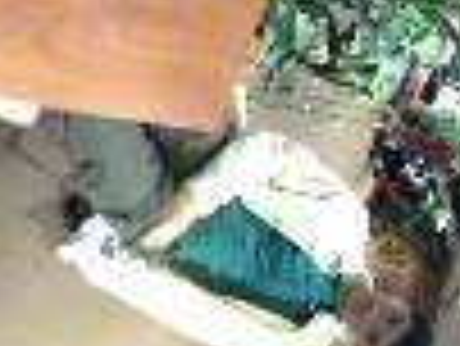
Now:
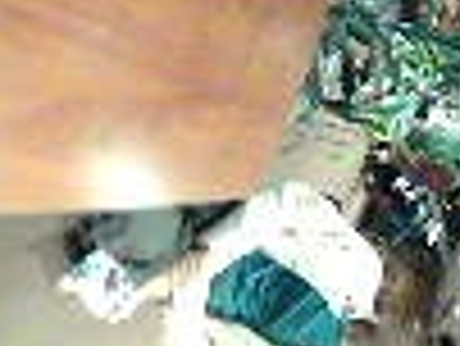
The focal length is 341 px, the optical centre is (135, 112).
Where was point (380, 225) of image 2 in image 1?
[389, 211]
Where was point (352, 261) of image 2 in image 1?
[334, 212]
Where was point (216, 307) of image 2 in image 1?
[201, 263]
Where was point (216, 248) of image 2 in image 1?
[195, 195]
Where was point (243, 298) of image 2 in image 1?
[229, 255]
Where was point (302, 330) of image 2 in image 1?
[286, 288]
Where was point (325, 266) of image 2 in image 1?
[307, 218]
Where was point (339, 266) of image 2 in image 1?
[321, 218]
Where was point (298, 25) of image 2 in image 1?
out of view
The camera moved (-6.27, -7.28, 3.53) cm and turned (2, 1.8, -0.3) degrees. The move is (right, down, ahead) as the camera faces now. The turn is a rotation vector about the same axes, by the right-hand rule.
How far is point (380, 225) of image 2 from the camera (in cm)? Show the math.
Match in image 1: (389, 211)
Lens distortion: too large to triangulate
Estimated depth ≈ 519.9 cm
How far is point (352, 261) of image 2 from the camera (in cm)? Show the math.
Match in image 1: (334, 212)
Lens distortion: too large to triangulate
Estimated depth ≈ 71.6 cm
